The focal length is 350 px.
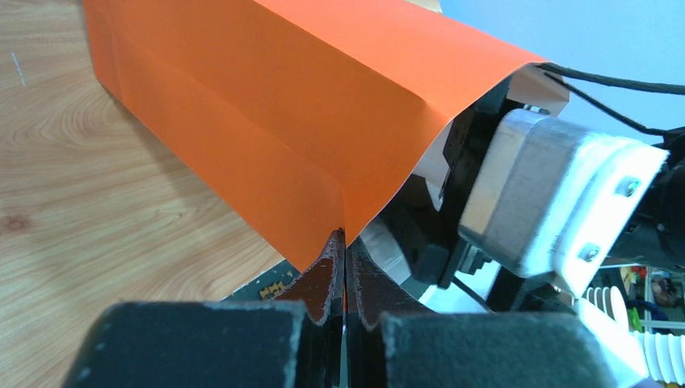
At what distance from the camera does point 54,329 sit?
0.221 meters

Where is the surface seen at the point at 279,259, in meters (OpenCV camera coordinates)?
(-0.069, 0.062, 0.346)

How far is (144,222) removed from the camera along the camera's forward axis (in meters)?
0.268

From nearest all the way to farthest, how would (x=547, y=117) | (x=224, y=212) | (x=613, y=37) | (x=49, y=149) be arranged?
(x=547, y=117)
(x=49, y=149)
(x=224, y=212)
(x=613, y=37)

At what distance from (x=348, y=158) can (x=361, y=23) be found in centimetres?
5.2

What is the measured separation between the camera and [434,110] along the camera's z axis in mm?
95

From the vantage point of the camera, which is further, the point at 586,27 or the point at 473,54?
the point at 586,27

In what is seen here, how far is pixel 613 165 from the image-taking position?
0.347 feet

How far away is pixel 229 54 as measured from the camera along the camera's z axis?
14.6 cm

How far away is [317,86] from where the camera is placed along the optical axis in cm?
12.0

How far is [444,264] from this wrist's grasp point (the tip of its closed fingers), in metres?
0.051

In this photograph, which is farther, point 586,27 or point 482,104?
point 586,27

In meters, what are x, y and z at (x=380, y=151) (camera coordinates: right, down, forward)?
(0.010, -0.015, 0.111)

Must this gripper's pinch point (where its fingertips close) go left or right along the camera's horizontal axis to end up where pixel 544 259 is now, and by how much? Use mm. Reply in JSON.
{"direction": "right", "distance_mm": 68}

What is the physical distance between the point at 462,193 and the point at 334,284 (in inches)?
3.72

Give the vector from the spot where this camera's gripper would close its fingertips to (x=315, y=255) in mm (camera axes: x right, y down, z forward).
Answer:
(-13, 7, -1)

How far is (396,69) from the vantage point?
0.106 m

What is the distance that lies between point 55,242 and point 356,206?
0.225 meters

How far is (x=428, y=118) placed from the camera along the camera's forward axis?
9.7 centimetres

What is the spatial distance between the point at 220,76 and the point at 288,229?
75 millimetres

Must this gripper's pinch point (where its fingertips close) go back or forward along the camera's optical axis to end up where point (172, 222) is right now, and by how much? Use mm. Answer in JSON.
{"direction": "forward", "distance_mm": 133}

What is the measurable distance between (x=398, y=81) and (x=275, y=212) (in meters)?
0.085

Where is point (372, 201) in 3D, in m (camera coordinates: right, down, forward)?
(0.008, 0.001, 0.119)

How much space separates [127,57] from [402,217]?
0.641 ft

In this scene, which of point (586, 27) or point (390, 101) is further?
point (586, 27)

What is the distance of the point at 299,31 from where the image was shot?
11.9 cm

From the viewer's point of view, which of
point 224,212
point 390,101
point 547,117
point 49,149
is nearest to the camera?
point 390,101
